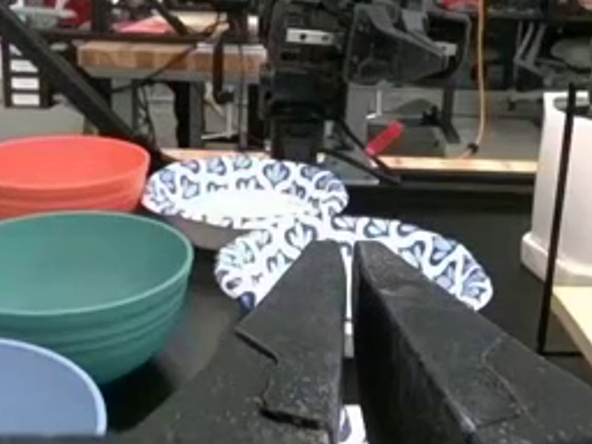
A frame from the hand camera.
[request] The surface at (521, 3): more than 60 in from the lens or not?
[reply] Yes
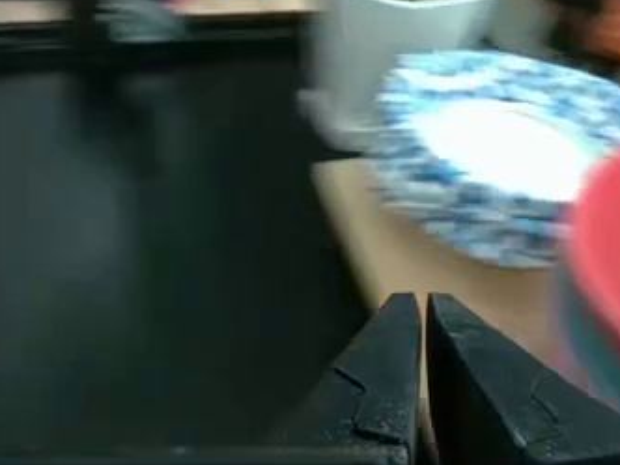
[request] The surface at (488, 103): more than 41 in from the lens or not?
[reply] No
